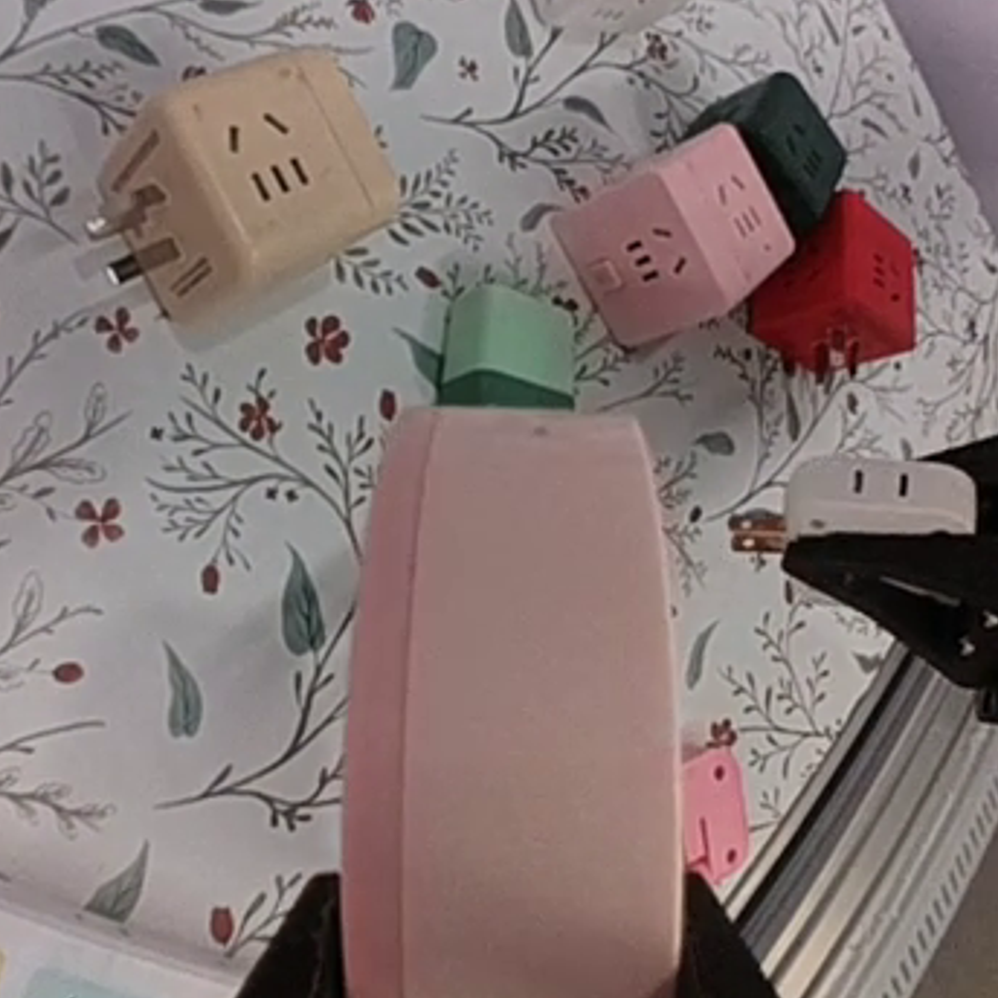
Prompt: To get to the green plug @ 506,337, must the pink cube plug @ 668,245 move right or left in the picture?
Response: left

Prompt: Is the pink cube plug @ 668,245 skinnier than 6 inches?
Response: yep

